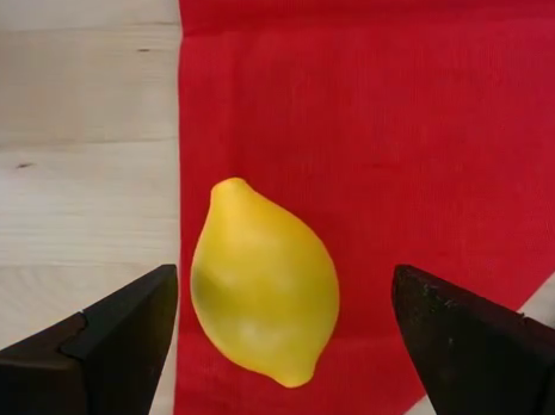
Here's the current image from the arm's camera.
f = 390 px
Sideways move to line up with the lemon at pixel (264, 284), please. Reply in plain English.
Probably 0.004 m left.

